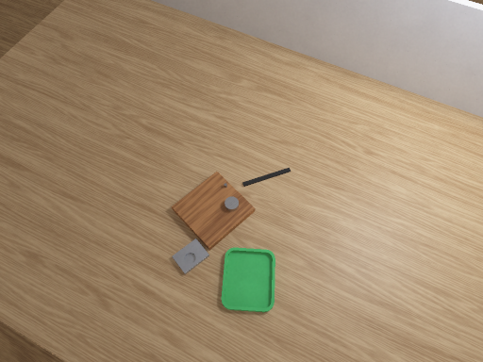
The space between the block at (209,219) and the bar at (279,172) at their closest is 2.8 centimeters.
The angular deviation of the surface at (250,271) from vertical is 90 deg.
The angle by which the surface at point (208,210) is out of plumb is 90 deg.
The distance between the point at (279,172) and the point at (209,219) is 22.8 centimeters.
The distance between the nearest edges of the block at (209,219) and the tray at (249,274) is 3.3 centimeters.
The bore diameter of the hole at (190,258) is 2.7 centimeters.
